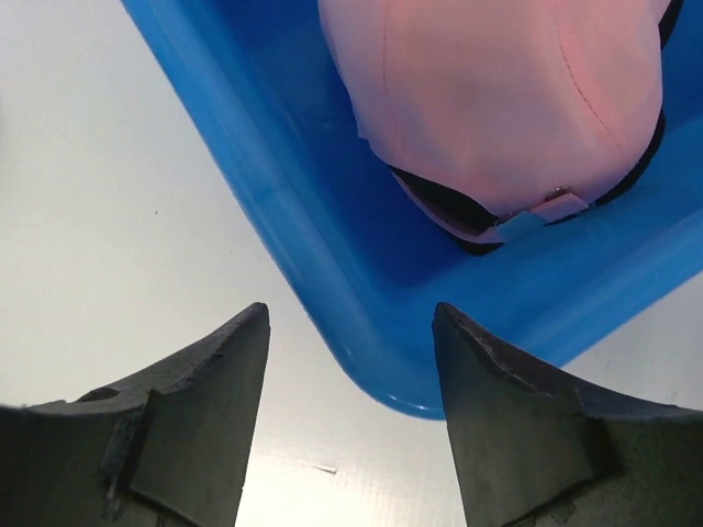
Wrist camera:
measured depth of pixel [488, 42] (centimetres):
15.5
pixel [570, 124]/pixel [212, 316] farther from lens:
pixel [212, 316]
depth of pixel [354, 469] (centimetres):
25.7
farther from camera (pixel [607, 19] vs pixel [326, 396]):
pixel [326, 396]
pixel [361, 355] distance from viewpoint (centimetres):
15.0
